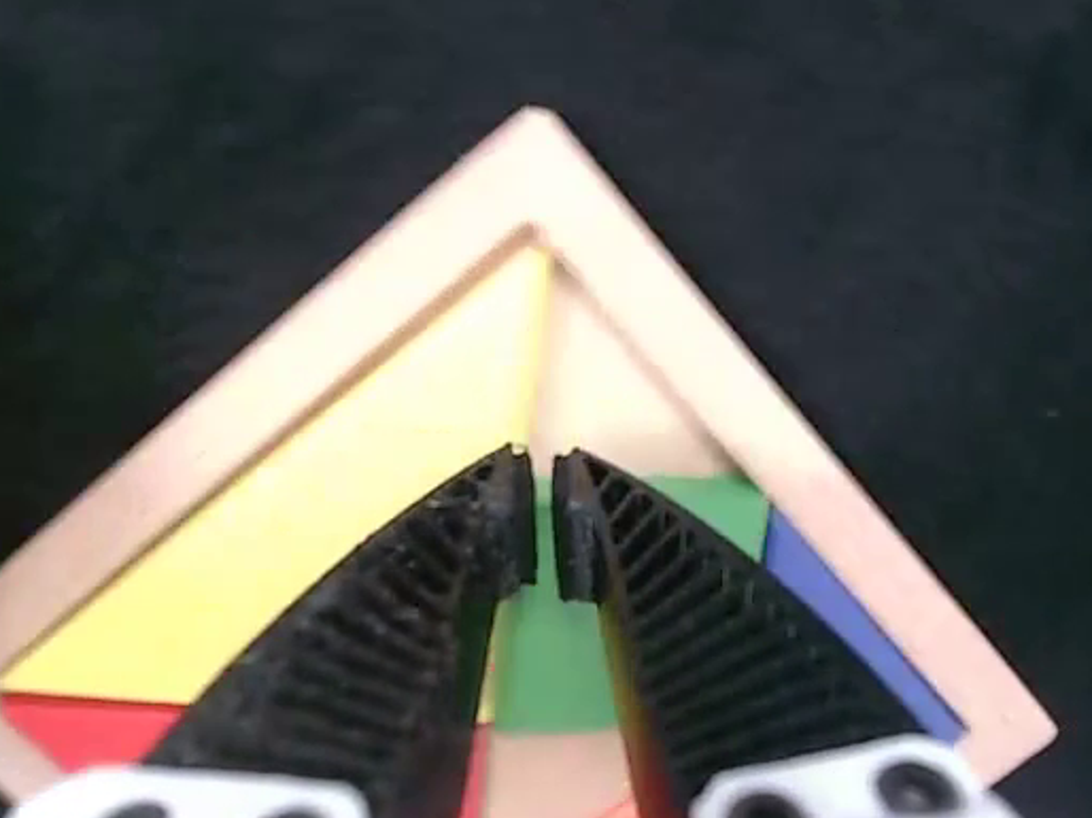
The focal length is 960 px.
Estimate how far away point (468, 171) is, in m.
0.132
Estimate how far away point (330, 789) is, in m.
0.077
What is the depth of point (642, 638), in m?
0.097
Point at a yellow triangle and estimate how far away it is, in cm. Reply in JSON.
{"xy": [449, 398], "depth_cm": 14.1}
